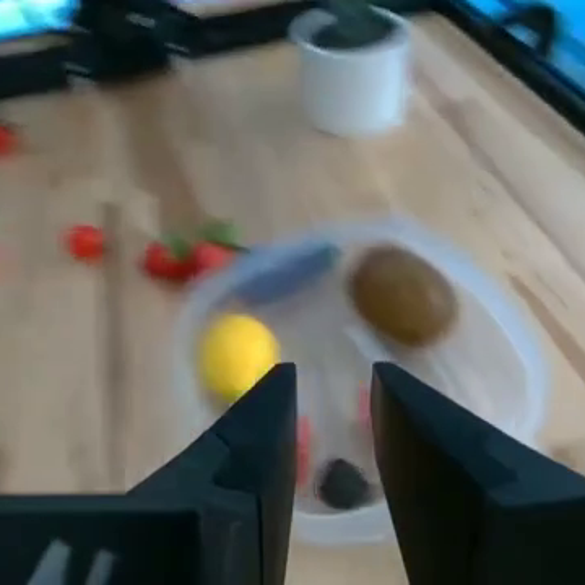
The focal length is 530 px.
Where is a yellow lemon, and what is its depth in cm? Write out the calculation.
Position in the image: (239, 343)
Edges: (203, 383), (262, 325)
Apparent size = sqrt((262 - 203)**2 + (383 - 325)**2) = 83 px
True size ~ 4.5 cm
Depth = focal length * true size / apparent size = 530 * 4.5 / 83 = 28.7 cm
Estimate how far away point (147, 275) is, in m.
0.377
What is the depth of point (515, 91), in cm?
50.3
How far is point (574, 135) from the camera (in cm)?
45.1
